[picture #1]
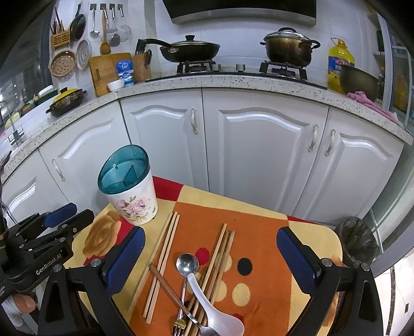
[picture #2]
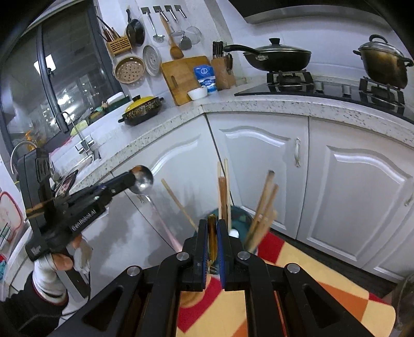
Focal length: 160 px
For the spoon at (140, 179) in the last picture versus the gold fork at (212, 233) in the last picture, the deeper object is the spoon.
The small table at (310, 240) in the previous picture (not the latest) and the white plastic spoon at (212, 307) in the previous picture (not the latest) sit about 233 millimeters from each other.
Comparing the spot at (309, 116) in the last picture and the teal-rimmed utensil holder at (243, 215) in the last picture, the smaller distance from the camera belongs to the teal-rimmed utensil holder at (243, 215) in the last picture.
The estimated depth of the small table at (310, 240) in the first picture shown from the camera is 269 millimeters.
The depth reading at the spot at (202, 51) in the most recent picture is 825 millimeters.
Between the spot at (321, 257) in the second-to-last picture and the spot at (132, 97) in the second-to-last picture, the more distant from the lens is the spot at (132, 97) in the second-to-last picture.
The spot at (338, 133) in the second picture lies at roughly 309 millimeters from the camera.
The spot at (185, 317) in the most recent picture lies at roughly 257 millimeters from the camera.
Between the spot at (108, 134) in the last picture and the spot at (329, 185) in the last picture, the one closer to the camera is the spot at (329, 185) in the last picture.
